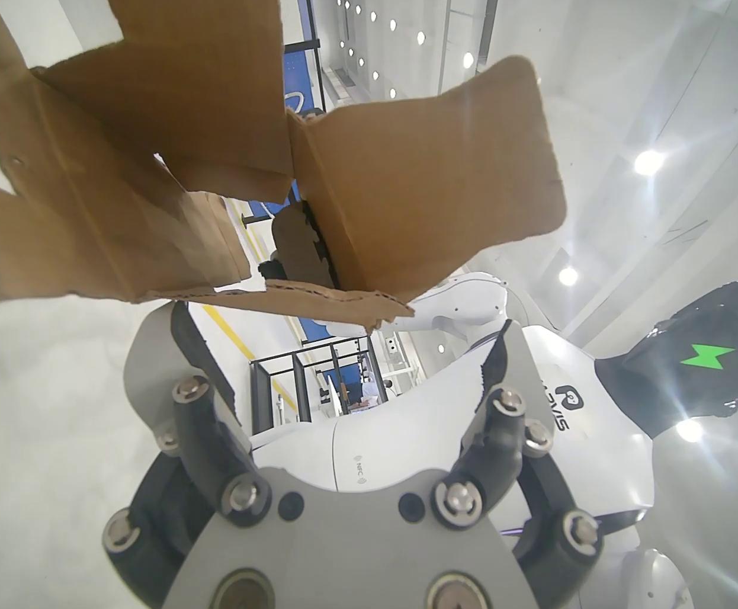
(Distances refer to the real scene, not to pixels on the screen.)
Q1. Measure the straight-line distance from the spot at (x=413, y=83) to the spot at (x=178, y=374). Reply in plain English.
A1. ~6852 mm

Q2. Where along the depth axis is the spot at (x=413, y=83), counting from the camera? Reply in plain English.
A2. I'd estimate 5364 mm.

Q3. Estimate, in the real 3D scene, the distance from the spot at (x=645, y=414) to the spot at (x=637, y=545). Reply in plain English.
A3. roughly 185 mm

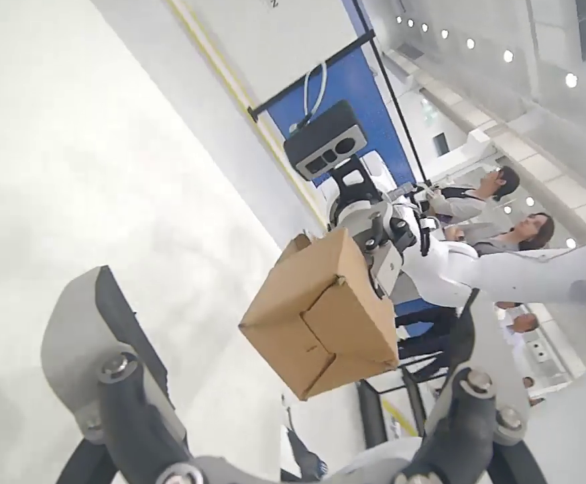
Q4. Measure the straight-line distance from the spot at (x=31, y=357) to the spot at (x=369, y=360). Reply in plain English.
A4. ~232 mm

Q5. Where along the depth axis is the spot at (x=377, y=72), counting from the camera? Reply in plain English.
A5. I'd estimate 2831 mm.

Q6. Estimate, in the real 3D scene, the distance from the spot at (x=506, y=44) to the spot at (x=70, y=451). Reply in plain English.
A6. roughly 6792 mm

